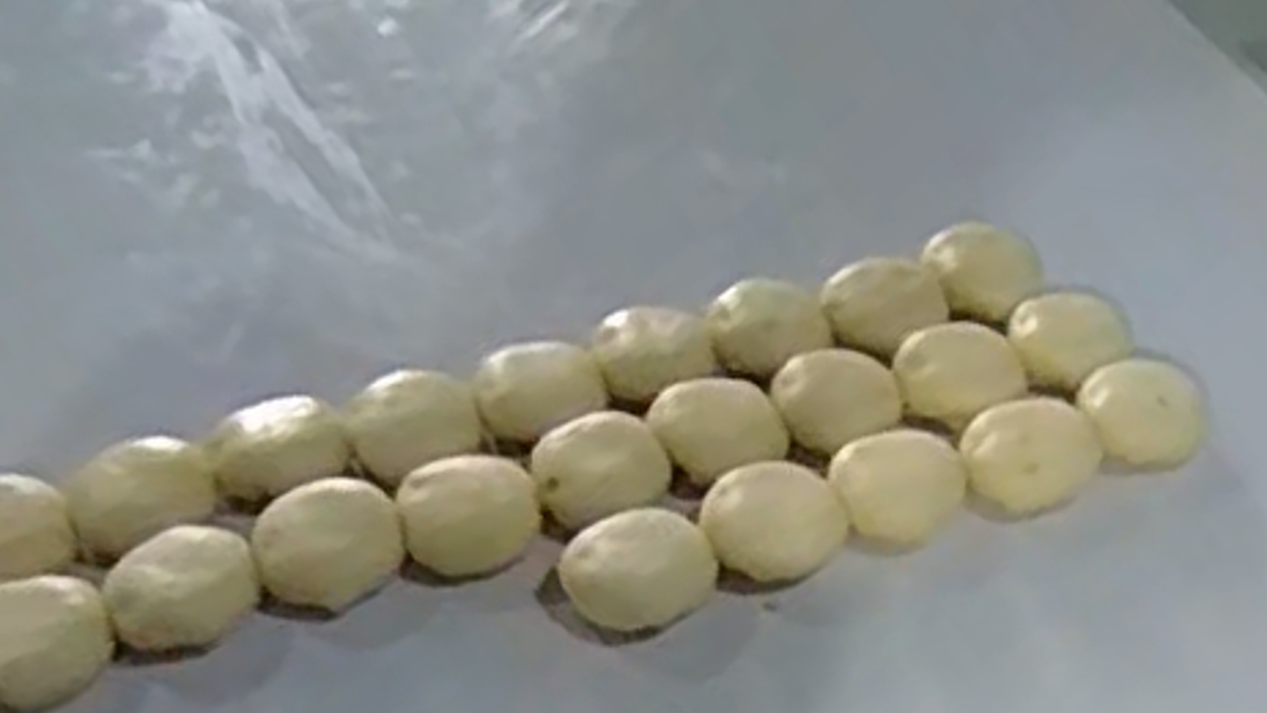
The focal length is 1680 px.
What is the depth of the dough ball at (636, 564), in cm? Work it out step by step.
Edge pixels: (555, 569), (718, 569)
Real size ~ 7.4 cm
Apparent size = 718 - 555 = 163 px
Distance from the camera = focal length * real size / apparent size = 1680 * 7.4 / 163 = 76.3 cm
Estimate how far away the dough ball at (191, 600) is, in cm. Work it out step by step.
Edge pixels: (101, 591), (261, 591)
Real size ~ 7.0 cm
Apparent size = 261 - 101 = 160 px
Distance from the camera = focal length * real size / apparent size = 1680 * 7.0 / 160 = 73.5 cm
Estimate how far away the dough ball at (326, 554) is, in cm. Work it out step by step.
Edge pixels: (250, 545), (404, 545)
Real size ~ 7.0 cm
Apparent size = 404 - 250 = 154 px
Distance from the camera = focal length * real size / apparent size = 1680 * 7.0 / 154 = 76.4 cm
